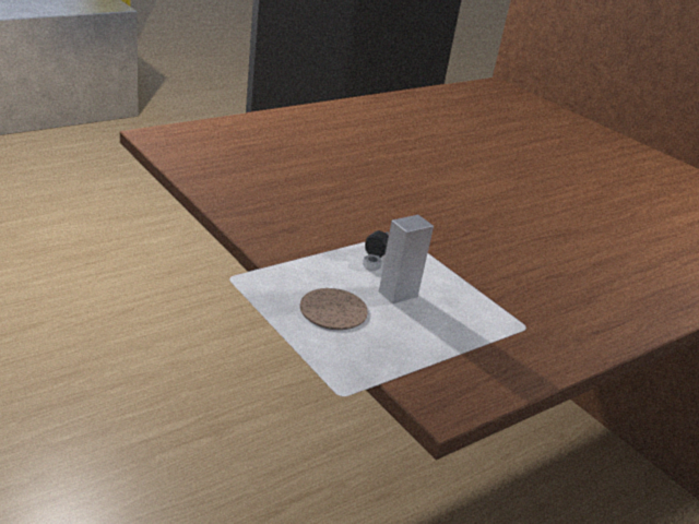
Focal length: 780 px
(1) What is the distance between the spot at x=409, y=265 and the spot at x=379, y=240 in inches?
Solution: 4.8
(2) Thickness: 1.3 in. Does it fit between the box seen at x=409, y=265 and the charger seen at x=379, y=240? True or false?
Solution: True
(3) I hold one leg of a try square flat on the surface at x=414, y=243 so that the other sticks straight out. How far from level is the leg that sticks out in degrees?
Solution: 0
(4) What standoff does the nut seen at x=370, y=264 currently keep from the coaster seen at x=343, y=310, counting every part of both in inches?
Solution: 3.2
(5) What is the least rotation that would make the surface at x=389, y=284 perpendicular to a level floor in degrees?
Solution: 0
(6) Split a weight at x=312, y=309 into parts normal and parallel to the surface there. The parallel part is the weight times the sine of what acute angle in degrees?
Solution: 0
